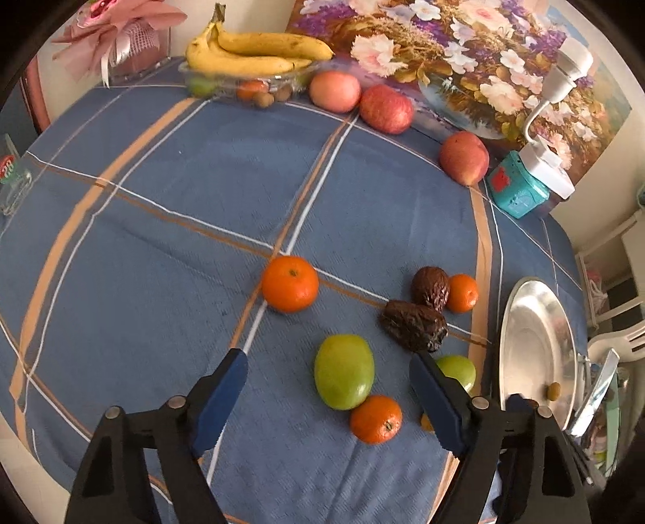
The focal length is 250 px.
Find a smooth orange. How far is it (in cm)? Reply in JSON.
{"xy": [290, 281], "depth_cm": 15.5}
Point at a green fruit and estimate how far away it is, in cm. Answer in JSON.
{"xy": [343, 368], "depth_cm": 14.2}
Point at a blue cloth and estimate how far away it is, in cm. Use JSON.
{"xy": [153, 279], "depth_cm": 15.6}
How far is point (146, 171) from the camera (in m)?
0.185
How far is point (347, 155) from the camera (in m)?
0.249
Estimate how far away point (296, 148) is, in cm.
23.7
